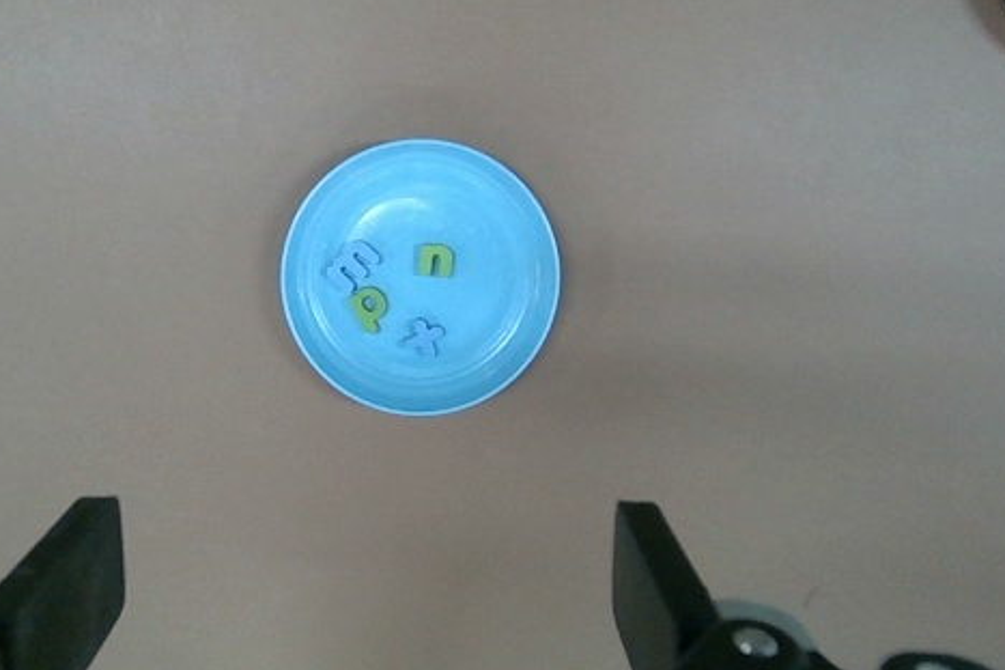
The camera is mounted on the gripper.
In reality, the blue plate is 20 centimetres wide.
Judging by eye, the blue plate is 62 centimetres from the camera.
